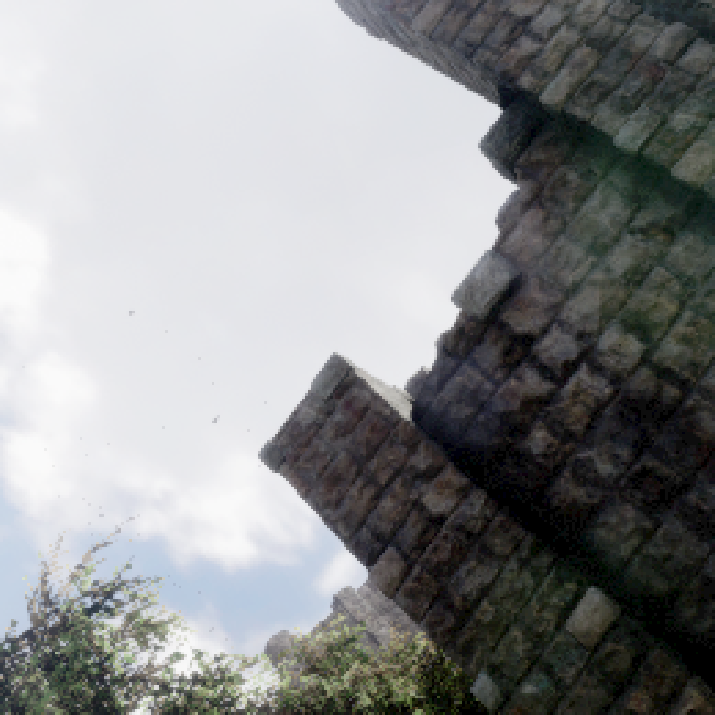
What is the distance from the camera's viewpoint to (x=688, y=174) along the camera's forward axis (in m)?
7.91

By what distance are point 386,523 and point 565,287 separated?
2868 mm

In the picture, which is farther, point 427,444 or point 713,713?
point 427,444

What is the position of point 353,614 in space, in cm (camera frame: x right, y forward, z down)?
(-5, 5462, 1489)

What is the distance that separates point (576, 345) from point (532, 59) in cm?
311

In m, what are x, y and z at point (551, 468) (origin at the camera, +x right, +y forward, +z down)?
(1.83, 8.31, 1.00)

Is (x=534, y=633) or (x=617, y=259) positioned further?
(x=617, y=259)

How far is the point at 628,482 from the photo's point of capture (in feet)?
26.2

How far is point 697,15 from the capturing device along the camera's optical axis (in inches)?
339

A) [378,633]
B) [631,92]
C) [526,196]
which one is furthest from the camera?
[378,633]

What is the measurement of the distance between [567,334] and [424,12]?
13.6 feet

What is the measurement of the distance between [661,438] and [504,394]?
1.52m

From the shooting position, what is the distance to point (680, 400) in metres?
7.92

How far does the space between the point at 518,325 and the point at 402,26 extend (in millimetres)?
4096

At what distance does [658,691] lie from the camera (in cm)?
733

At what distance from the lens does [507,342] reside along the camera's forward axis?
8.77m

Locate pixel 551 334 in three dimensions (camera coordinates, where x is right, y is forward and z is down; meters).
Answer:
(1.92, 8.58, -0.26)

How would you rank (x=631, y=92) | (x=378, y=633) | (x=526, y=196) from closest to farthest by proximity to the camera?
(x=631, y=92) < (x=526, y=196) < (x=378, y=633)

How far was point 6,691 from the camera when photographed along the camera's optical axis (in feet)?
32.2

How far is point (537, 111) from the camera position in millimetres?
9113

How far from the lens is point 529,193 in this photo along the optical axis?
9.02 meters

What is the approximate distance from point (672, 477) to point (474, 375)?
209cm

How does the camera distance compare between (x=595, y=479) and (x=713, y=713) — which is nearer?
(x=713, y=713)
